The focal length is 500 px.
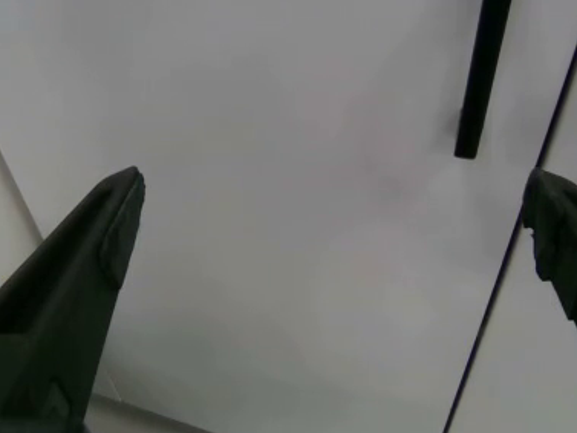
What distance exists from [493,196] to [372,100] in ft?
0.30

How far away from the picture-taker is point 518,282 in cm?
32.7

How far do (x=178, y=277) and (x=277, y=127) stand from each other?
0.20m

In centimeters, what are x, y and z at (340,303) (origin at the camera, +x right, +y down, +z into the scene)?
(4.1, 6.9, 40.0)

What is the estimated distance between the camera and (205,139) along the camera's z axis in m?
0.33

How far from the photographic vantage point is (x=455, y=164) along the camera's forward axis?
280 mm

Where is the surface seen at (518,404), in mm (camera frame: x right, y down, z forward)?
(189, 156, 416)

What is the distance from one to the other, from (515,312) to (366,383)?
170mm

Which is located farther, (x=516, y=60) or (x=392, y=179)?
(x=392, y=179)

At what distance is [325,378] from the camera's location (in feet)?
1.59

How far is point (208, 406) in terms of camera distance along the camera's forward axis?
0.62m

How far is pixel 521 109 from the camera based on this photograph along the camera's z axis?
0.25 m

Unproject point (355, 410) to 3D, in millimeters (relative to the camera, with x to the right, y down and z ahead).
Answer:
(67, 193, 506)

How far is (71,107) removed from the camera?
0.35 m

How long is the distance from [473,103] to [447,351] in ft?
0.77

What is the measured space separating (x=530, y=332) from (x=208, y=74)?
282 mm

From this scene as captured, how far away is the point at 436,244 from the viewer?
0.33 m

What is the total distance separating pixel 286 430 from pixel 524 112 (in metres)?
0.47

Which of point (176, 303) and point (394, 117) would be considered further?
point (176, 303)

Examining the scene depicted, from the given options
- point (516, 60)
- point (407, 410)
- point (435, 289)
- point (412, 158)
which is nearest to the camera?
point (516, 60)

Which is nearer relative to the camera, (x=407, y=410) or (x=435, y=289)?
(x=435, y=289)

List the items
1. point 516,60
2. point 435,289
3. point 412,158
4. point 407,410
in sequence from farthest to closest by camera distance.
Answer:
point 407,410
point 435,289
point 412,158
point 516,60

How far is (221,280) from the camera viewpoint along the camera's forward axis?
1.422ft
